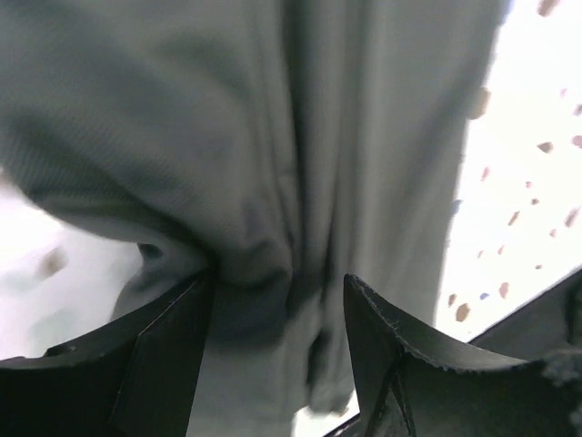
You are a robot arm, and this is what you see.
The camera is separated from the point at (315, 318) by 6.8 inches.
The point at (157, 97) lies at roughly 4.5 inches from the camera.
Between the point at (255, 278) and the point at (279, 125), the distance is 2.5 inches.
The point at (452, 394) lies at roughly 1.9 inches from the camera.
